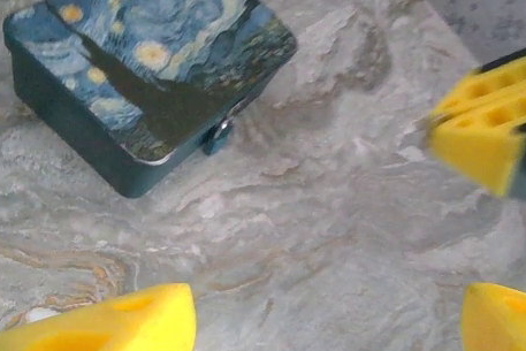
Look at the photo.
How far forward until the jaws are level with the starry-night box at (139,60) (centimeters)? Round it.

22 cm.

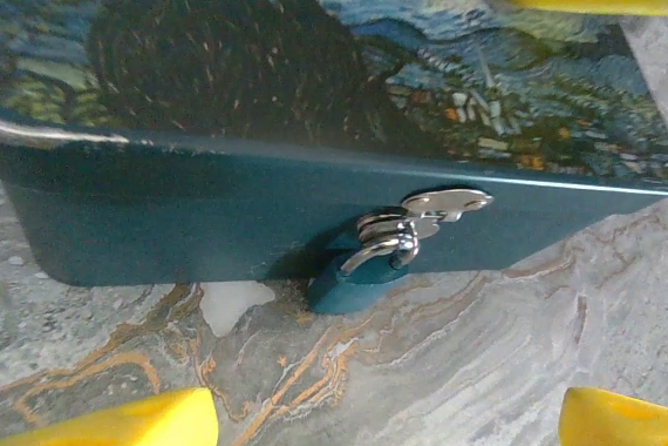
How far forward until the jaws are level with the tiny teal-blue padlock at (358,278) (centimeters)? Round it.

4 cm.

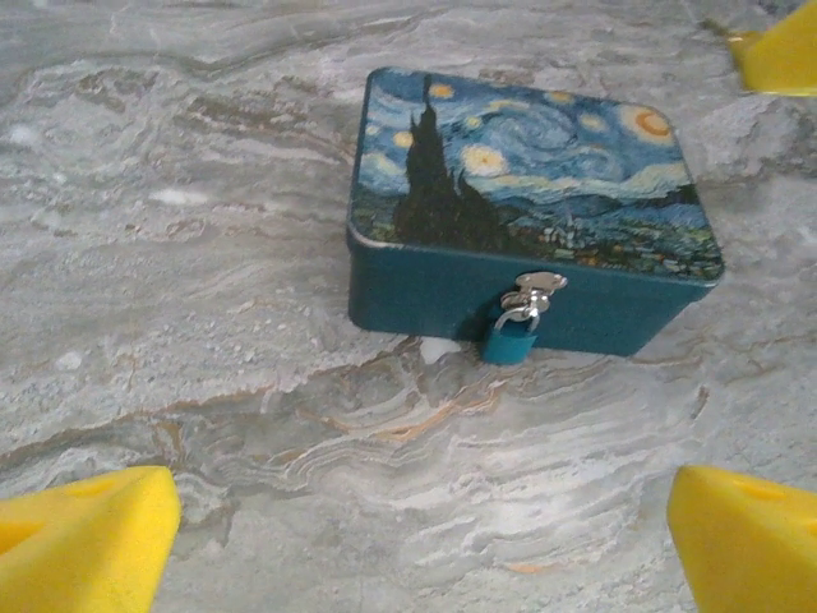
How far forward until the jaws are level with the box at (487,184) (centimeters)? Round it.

17 cm.

